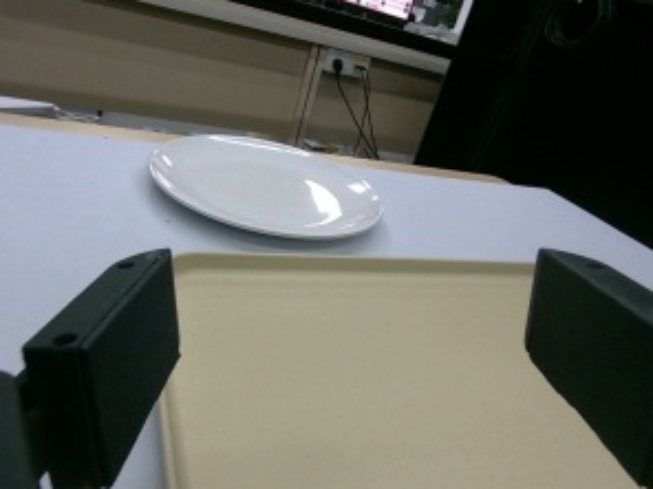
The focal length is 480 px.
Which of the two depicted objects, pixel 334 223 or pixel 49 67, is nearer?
pixel 334 223

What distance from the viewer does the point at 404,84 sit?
1.814 m

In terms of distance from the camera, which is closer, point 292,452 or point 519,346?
point 292,452

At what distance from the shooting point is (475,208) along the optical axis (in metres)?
0.555

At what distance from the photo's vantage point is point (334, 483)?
19.1 centimetres

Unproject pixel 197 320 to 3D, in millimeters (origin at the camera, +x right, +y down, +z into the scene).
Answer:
(-69, 41, 254)

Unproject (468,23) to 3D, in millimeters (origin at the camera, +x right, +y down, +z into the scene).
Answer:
(404, -630, 1362)

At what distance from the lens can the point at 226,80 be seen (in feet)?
5.106

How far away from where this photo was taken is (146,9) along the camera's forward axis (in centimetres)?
136.6

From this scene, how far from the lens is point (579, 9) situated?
126.7 cm

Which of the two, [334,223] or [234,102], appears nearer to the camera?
[334,223]

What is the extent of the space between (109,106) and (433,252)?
4.485 feet

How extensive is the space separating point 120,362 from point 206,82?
1605mm

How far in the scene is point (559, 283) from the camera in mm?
93

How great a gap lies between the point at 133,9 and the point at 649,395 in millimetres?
1576

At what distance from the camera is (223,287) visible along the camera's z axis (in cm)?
28.7

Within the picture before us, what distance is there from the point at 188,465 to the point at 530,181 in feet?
4.721

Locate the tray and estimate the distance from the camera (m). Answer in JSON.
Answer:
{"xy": [345, 364], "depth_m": 0.257}
